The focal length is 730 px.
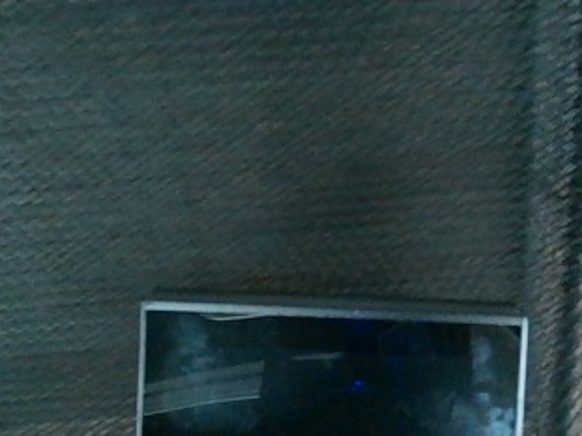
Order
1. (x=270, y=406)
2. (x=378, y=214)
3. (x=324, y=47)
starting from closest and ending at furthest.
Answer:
(x=270, y=406), (x=324, y=47), (x=378, y=214)

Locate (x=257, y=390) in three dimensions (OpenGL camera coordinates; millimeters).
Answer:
(-6, -31, -131)

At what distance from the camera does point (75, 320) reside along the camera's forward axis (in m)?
0.31

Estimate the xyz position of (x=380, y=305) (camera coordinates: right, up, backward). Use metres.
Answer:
(0.016, -0.016, -0.130)

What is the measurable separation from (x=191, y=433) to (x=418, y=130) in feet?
0.56

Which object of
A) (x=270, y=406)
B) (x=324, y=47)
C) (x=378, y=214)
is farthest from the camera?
(x=378, y=214)

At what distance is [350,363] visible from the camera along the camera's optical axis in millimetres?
128

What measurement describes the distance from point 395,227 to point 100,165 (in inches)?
4.48

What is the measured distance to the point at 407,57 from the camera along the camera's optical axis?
263mm

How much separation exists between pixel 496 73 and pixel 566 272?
0.252 feet

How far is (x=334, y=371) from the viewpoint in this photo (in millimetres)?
129

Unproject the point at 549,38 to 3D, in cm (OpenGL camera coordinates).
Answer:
(9.2, 6.4, -25.6)

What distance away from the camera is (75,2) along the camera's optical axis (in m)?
0.26

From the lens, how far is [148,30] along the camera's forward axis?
26.4cm

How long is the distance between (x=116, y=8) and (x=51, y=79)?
35mm

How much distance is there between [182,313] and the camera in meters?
0.13

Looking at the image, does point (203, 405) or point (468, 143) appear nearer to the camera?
point (203, 405)

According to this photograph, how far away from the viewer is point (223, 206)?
28.6 cm

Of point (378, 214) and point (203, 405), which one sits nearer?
point (203, 405)

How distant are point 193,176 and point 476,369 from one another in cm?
17.6

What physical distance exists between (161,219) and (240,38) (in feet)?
0.25

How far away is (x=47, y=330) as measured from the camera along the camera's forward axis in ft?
1.01

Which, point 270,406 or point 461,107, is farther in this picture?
point 461,107
